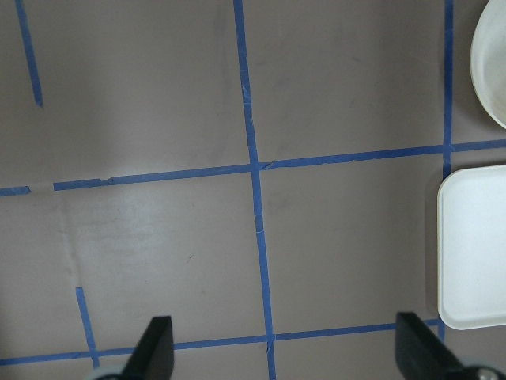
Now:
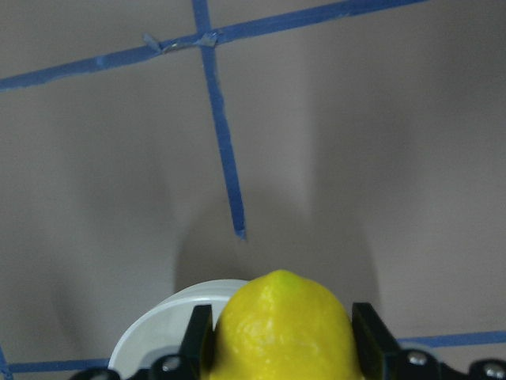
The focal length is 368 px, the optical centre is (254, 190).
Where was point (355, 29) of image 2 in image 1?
out of view
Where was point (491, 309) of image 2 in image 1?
[192, 156]
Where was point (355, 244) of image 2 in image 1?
[111, 113]
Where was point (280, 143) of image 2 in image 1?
[62, 46]
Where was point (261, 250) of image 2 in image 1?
[53, 116]
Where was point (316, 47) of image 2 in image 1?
out of view
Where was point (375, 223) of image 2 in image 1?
[122, 100]
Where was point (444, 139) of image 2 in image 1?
[156, 49]
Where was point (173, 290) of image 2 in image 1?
out of view
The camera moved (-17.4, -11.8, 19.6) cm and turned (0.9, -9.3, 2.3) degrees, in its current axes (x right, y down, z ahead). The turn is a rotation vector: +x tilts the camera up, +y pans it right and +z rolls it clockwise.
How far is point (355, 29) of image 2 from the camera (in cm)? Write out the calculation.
In image 1: out of view, so can't triangulate
Estimated depth ≈ 23.5 cm
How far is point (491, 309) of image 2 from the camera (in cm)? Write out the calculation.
In image 1: (192, 156)
Lens distortion: small
With the camera's turn undone = (192, 156) rotated by (-0.9, 9.3, -2.3) degrees = (251, 164)
Disparity in x = 251 - 491 = -240 px
Pixels from centre = 251 - 254 = -3 px
Depth = (focal length · move right - pixels from centre · move ahead) / disparity = (368 · (-17.4) - (-3) · 19.6) / (-240) = (-6403.2 - (-58.8)) / (-240) = -6344.4 / (-240) = 26.4 cm
